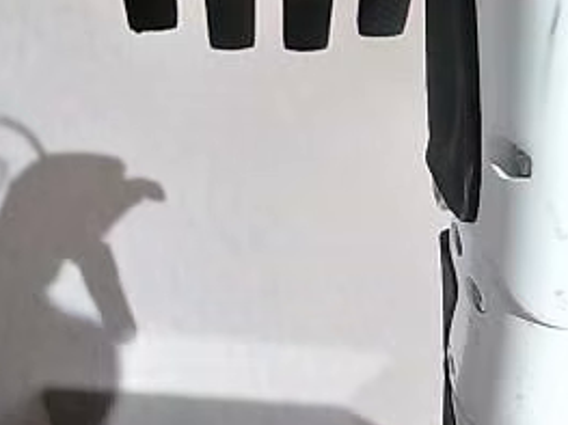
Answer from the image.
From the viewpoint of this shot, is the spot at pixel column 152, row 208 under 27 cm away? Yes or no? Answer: No
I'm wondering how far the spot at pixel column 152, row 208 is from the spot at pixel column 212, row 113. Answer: My estimate is 10.3 cm.
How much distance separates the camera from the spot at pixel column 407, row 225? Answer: The spot at pixel column 407, row 225 sits about 71.3 cm away.
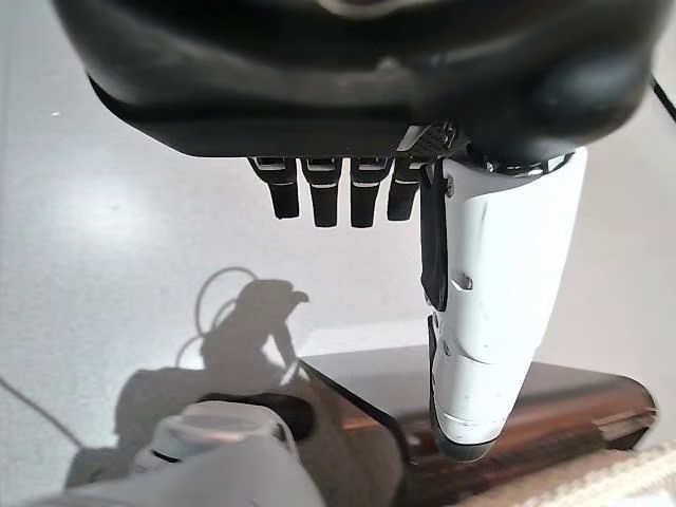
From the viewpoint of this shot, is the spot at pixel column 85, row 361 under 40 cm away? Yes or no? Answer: No
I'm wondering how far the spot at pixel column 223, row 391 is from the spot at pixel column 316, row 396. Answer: My estimate is 14.7 cm.
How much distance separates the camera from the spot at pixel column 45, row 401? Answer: The spot at pixel column 45, row 401 sits about 46.5 cm away.
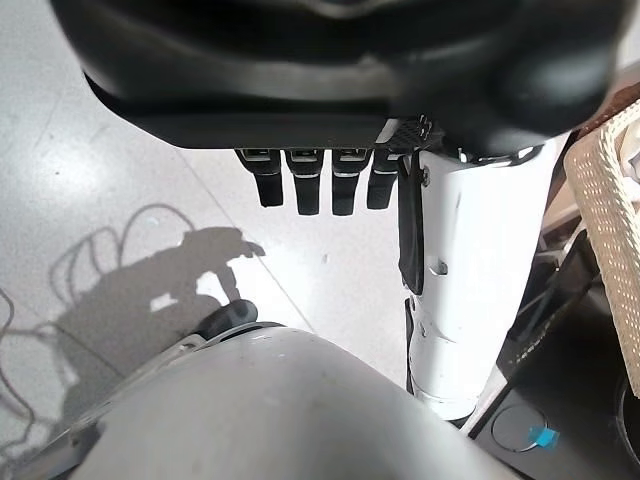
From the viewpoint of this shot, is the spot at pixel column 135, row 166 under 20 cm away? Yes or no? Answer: No
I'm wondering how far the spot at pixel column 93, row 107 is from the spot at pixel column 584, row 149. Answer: My estimate is 73.6 cm.
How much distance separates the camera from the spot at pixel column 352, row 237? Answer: The spot at pixel column 352, row 237 sits about 66.4 cm away.
